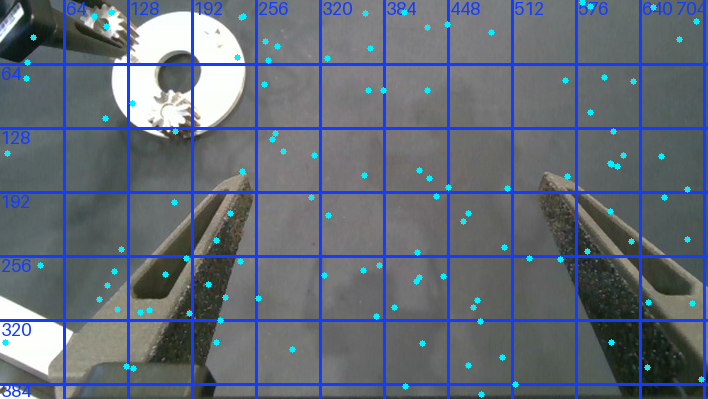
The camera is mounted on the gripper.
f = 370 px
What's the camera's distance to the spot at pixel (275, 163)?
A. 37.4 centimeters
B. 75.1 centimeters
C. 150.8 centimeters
A.
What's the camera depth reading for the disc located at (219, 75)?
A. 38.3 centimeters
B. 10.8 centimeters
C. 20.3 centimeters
A.
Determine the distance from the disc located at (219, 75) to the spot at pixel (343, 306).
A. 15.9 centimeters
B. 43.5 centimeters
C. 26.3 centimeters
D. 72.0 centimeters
C.
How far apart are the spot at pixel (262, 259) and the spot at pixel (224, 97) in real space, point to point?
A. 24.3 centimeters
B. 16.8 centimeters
B.
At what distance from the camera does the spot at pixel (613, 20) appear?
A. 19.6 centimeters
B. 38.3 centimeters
B.
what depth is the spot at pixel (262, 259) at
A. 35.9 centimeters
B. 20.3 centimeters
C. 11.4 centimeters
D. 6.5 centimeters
A.
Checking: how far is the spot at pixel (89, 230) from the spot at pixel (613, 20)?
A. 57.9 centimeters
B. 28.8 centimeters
A.
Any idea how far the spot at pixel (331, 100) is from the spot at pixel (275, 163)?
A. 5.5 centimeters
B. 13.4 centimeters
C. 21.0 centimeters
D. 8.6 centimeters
D.
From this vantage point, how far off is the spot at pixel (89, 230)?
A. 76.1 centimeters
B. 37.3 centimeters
B.
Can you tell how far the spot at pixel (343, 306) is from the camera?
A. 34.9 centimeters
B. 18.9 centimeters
A.
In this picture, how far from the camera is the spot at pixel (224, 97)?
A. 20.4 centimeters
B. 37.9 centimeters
B.
